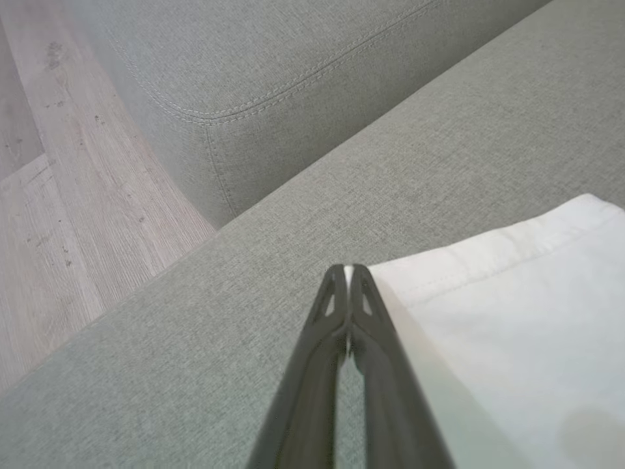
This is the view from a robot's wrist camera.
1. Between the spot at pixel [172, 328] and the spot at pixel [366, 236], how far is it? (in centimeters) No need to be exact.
11
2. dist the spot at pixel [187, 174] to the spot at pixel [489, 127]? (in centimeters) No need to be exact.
27
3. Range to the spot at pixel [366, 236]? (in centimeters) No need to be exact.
17
